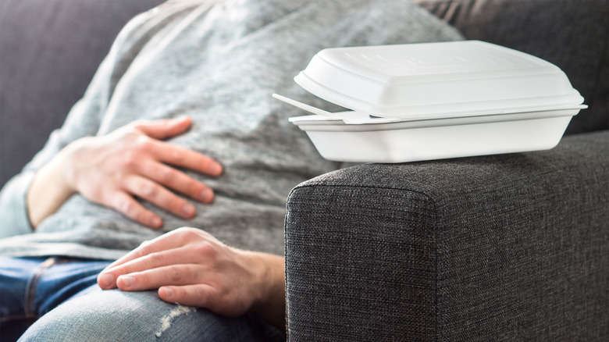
Which has the lower depth value, the spot at pixel [357, 293] or the spot at pixel [267, 60]? Answer: The spot at pixel [357, 293]
Let me know the depth of the white takeout container. Answer: 26.8 inches
The spot at pixel [170, 259] — depth? Answer: 30.2 inches
Distance of the spot at pixel [598, 255] from the lens? Answer: 29.7 inches
